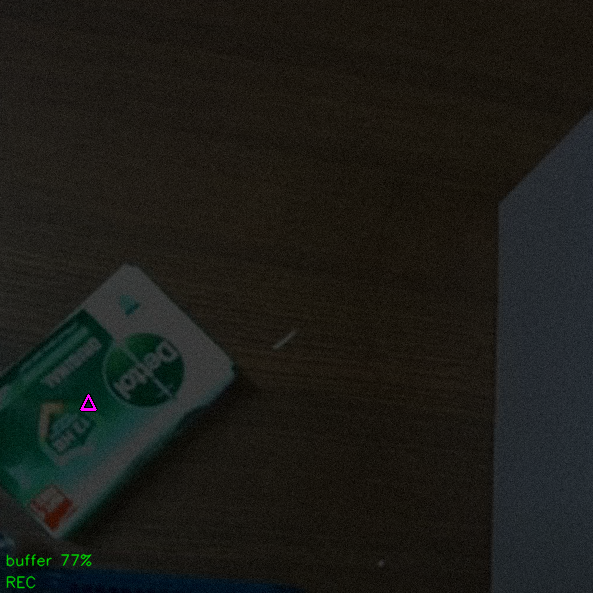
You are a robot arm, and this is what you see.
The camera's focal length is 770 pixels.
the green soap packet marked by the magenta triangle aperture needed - 5.5cm
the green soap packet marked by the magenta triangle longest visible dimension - 8.6cm
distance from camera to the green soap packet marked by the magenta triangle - 26.4cm
